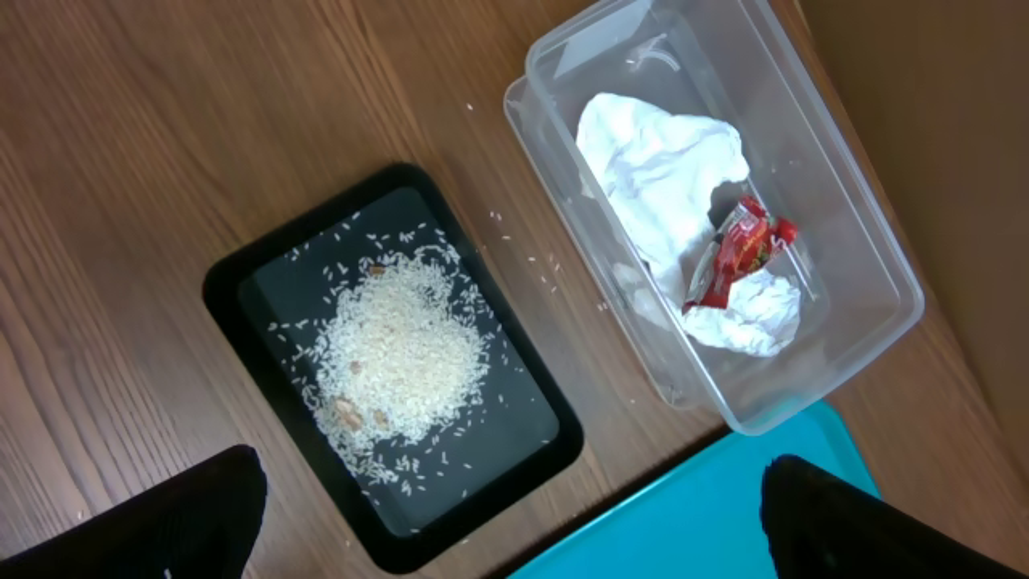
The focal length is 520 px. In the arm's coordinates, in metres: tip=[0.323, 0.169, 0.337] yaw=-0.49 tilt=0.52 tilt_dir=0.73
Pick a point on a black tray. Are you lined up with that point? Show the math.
Black tray: at (266, 283)
Where the gripper would land: (435, 346)
Error right in the picture ≈ -0.133 m
Error up in the picture ≈ 0.048 m
Picture right, in the arm's axes = (cos(yaw), sin(yaw)) = (cos(-0.49), sin(-0.49)) = (0.882, -0.471)
Picture up, in the arm's axes = (-sin(yaw), cos(yaw)) = (0.471, 0.882)
Move = error right × picture right + error up × picture up = -0.133 × (0.882, -0.471) + 0.048 × (0.471, 0.882) = (-0.095, 0.105) m
Goal = tip + move = (0.323, 0.169) + (-0.095, 0.105) = (0.228, 0.274) m
Length of the move = √((-0.095)² + 0.105²) = 0.142 m
Lined up (within 0.02 m)? 0.142 ≥ 0.02, so no
